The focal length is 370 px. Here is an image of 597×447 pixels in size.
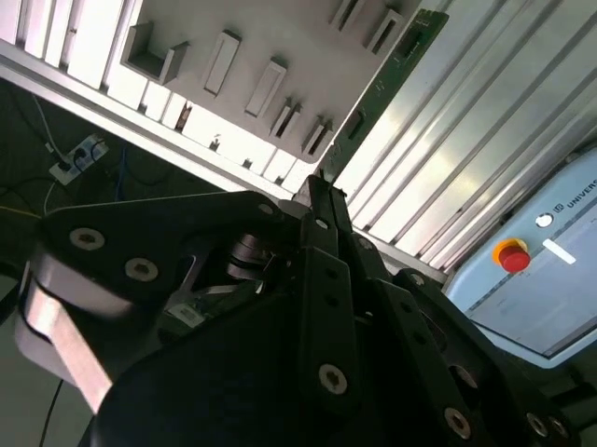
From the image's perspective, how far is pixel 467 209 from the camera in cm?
42.6

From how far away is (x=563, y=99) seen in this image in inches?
14.05

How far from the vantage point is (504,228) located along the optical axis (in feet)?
1.324

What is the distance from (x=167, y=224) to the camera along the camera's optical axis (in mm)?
89

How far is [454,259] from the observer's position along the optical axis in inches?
18.38

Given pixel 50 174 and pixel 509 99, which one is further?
pixel 50 174

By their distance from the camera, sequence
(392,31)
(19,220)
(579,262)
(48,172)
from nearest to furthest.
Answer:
(392,31), (579,262), (48,172), (19,220)

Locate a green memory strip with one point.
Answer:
(384, 84)

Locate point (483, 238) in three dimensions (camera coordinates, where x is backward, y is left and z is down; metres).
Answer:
(-0.441, -0.224, 0.022)

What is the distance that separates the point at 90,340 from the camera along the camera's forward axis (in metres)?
0.067

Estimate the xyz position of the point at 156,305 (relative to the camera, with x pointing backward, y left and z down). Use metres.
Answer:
(-0.070, 0.027, 0.016)

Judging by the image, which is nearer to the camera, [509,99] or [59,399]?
[509,99]

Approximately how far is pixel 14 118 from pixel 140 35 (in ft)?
4.051

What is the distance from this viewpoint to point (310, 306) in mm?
79

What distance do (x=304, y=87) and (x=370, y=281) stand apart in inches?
11.21

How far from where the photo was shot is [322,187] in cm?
15.9

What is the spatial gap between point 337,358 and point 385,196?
0.367 m

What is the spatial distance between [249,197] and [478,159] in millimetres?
351
